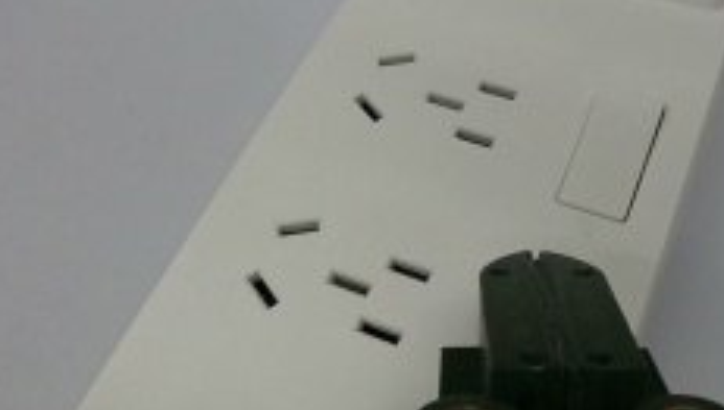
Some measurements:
### Distance of the strip located at (x=440, y=189) from the lens? (in centimeters)
It's roughly 13.0 cm from the lens.

### Range to the spot at pixel (x=581, y=342)? (in centimeters)
The camera is 7.5 cm from the spot at pixel (x=581, y=342).

### Range to the spot at pixel (x=255, y=258)? (in centimeters)
Roughly 13.0 cm.

### How far does the spot at pixel (x=496, y=10) lie from the point of view of this shot? (in centimeters)
It's roughly 15.1 cm from the lens.

